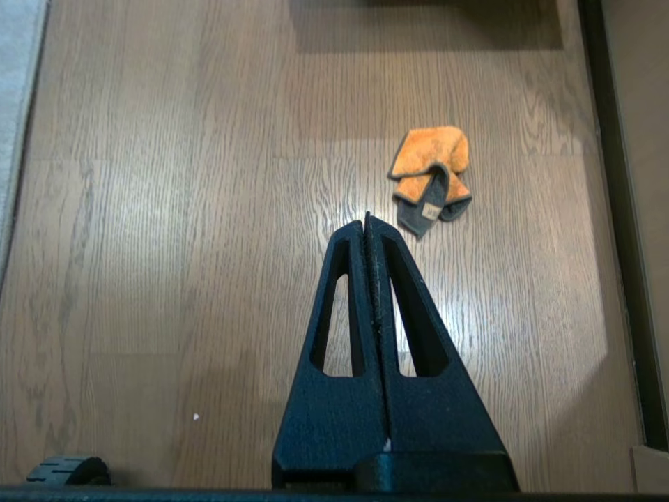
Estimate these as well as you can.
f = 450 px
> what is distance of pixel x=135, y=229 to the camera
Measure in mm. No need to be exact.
670
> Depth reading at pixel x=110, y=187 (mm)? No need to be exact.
686
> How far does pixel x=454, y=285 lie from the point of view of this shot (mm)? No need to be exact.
650
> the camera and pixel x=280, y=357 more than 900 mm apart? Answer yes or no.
No
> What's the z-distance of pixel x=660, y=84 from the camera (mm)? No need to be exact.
575
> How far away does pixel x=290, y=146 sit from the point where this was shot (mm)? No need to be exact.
699
